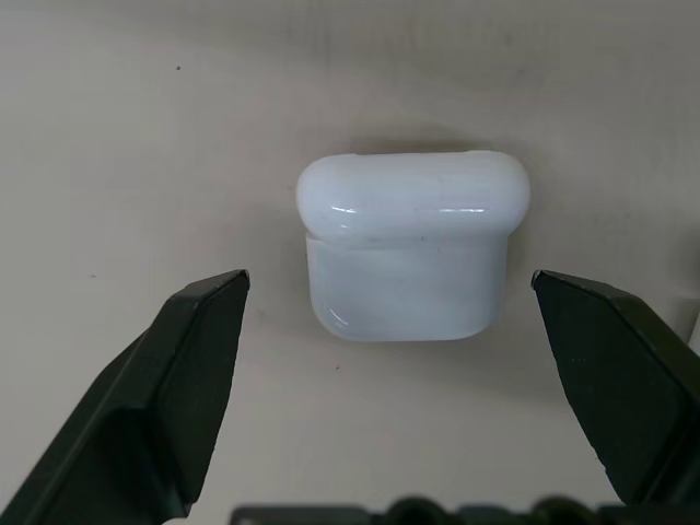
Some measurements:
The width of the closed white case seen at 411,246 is 4.6 cm.
